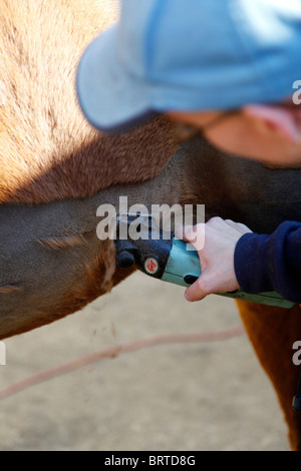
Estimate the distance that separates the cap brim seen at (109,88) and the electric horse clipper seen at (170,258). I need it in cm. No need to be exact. Approximately 36 cm
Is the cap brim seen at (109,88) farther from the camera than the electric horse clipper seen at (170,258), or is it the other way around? The electric horse clipper
